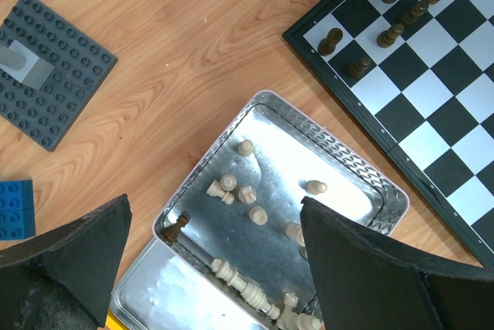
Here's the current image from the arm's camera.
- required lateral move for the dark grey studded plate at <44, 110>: Left.
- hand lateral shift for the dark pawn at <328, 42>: 10.3 centimeters to the right.
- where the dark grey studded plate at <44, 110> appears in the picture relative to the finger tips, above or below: Above.
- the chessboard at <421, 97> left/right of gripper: Right.
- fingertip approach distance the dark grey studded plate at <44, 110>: 17.2 centimeters.
